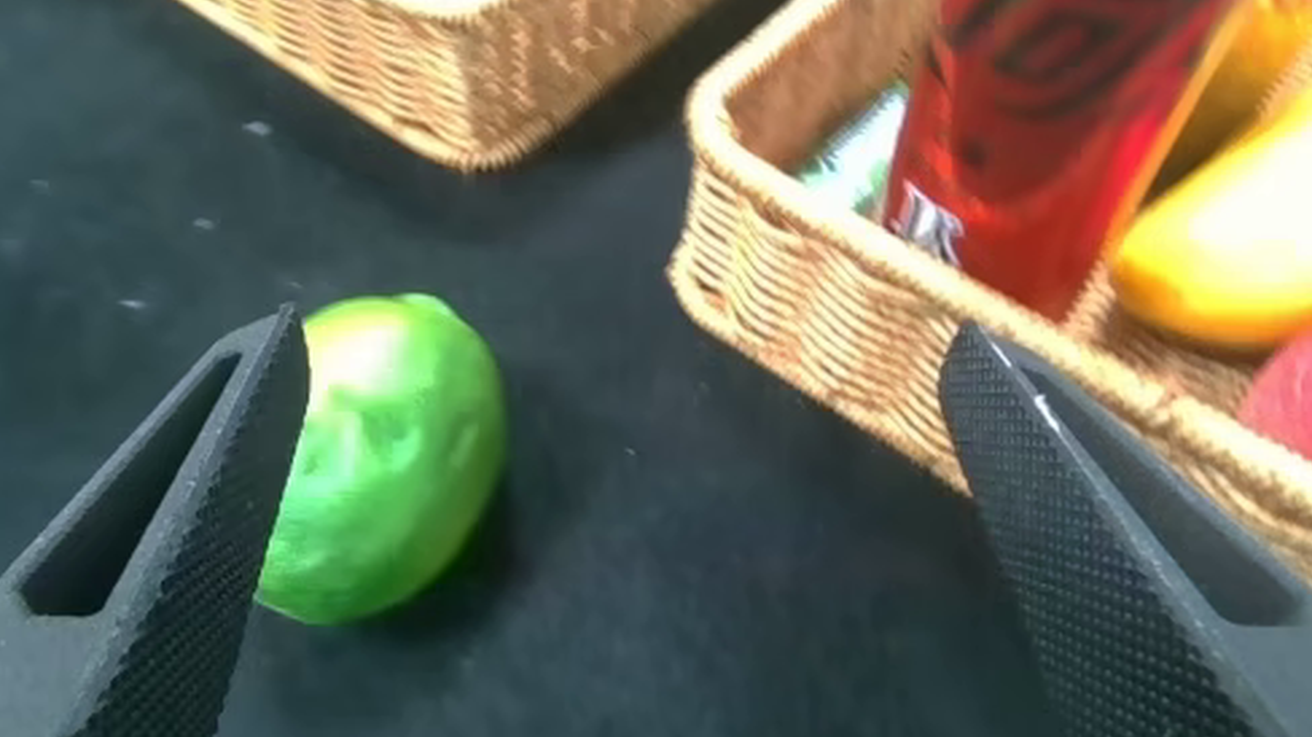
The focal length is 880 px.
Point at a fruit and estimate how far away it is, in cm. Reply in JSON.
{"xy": [380, 461], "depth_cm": 19.4}
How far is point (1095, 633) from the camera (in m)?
0.090
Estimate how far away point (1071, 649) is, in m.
0.094
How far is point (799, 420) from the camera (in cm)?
25.8
